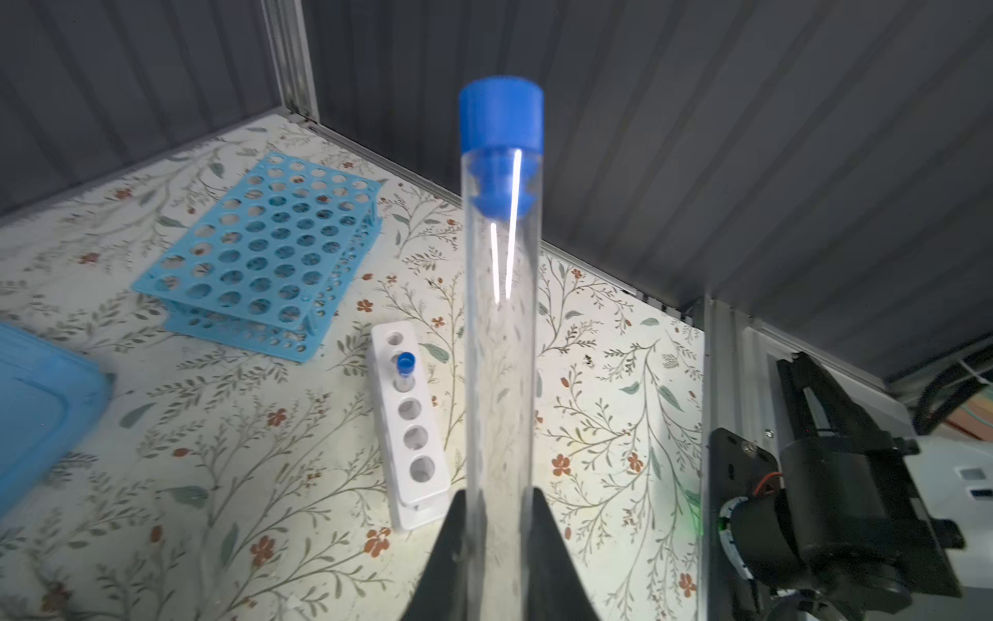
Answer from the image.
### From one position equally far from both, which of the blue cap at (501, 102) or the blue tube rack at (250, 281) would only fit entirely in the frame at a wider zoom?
The blue tube rack

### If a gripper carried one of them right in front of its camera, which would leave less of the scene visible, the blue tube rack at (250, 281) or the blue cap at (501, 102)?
The blue tube rack

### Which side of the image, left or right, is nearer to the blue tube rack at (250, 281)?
Left

